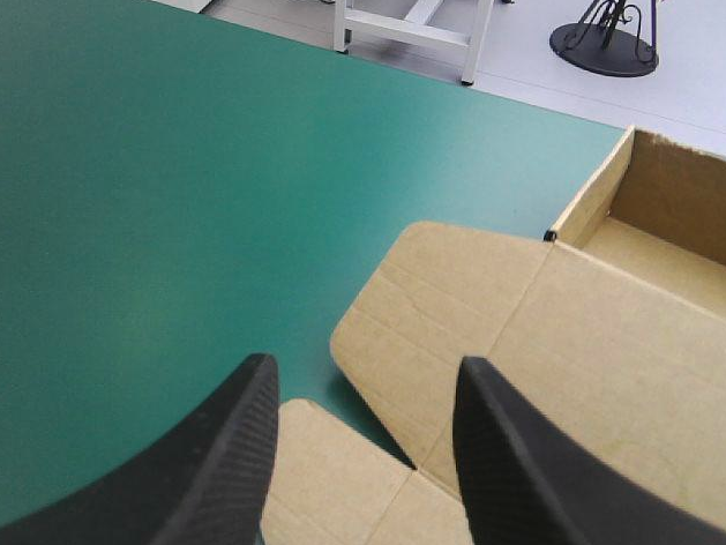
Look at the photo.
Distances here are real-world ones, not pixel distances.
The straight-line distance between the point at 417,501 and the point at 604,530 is 317 mm.
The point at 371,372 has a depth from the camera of 407 mm.
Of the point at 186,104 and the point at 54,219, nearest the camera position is the point at 54,219.
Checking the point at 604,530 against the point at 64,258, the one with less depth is the point at 604,530.
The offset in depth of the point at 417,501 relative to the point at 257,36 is -426 mm.
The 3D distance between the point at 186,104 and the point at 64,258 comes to 256 mm.
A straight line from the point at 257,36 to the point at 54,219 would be 414 mm long.
